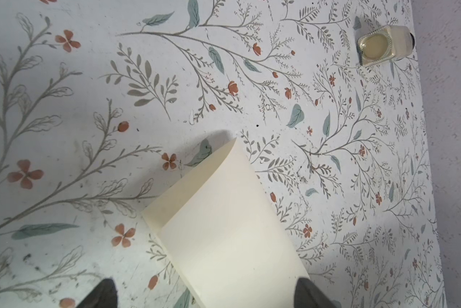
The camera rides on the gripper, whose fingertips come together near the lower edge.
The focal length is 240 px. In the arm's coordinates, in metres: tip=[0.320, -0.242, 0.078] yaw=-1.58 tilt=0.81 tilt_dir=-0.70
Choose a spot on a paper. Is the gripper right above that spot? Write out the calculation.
Paper: pixel (215, 223)
Going straight down, the gripper lands at: (137, 251)
Offset right in the picture: about 0.040 m
Offset up in the picture: about 0.016 m
Picture right, in the arm's axes = (cos(yaw), sin(yaw)) = (cos(-1.58), sin(-1.58)) = (-0.009, -1.000)
Picture up, in the arm's axes = (-sin(yaw), cos(yaw)) = (1.000, -0.009)
Move = offset right * picture right + offset up * picture up = 0.040 * (-0.009, -1.000) + 0.016 * (1.000, -0.009) = (0.016, -0.040) m
Target = tip + move = (0.320, -0.242) + (0.016, -0.040) = (0.336, -0.282) m
Distance to move = sqrt(0.016^2 + (-0.040)^2) = 0.043 m
Lined up (within 0.02 m)? 0.043 >= 0.02, so no
